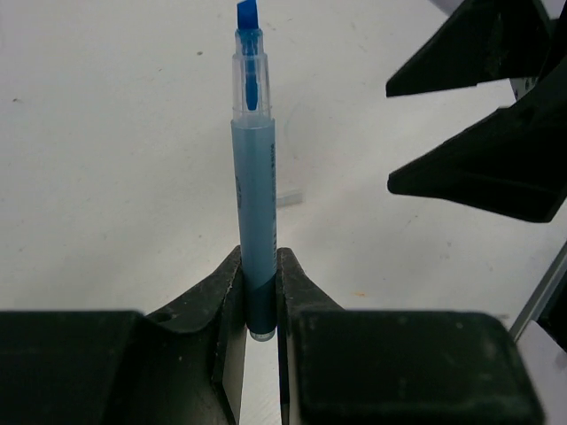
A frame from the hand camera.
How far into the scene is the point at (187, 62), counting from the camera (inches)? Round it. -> 17 in
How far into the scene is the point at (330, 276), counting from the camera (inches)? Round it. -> 14 in
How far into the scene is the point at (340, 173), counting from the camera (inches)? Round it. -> 16 in
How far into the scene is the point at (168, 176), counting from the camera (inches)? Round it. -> 14 in
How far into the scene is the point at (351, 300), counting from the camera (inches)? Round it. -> 14 in
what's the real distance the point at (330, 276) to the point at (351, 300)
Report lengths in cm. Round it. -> 3 cm
